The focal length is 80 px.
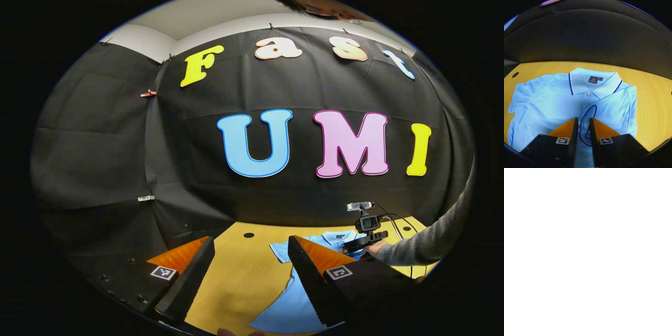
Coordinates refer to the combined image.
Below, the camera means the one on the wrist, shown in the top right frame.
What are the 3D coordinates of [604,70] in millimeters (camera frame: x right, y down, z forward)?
(64, -58, 278)

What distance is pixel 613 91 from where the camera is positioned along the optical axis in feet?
0.650

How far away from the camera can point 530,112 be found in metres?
0.140

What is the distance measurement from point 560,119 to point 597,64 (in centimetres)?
26.5

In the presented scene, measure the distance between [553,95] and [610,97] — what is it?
0.509 feet

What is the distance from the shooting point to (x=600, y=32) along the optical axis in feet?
0.543

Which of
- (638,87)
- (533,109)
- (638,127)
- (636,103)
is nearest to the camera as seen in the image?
(638,127)

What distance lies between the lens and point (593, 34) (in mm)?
174

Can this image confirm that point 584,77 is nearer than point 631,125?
No

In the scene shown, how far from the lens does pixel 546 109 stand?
0.507ft

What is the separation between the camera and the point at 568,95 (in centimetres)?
19.2

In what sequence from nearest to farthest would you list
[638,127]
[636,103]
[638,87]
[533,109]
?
[638,127], [533,109], [636,103], [638,87]

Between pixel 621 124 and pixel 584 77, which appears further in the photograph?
pixel 584 77

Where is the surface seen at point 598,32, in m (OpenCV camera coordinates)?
(0.033, -0.169, 0.166)

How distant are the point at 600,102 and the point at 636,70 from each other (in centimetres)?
25.0

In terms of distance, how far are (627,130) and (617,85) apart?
0.148 metres

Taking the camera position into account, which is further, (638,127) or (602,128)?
(638,127)

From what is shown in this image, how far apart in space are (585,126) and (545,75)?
0.779 feet

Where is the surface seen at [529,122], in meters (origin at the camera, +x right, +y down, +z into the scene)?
(-0.144, 0.109, 0.116)

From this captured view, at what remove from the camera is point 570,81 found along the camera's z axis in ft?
0.743

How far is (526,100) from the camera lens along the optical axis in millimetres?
166

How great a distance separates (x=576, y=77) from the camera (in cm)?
23.9

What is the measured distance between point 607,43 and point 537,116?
0.308 m
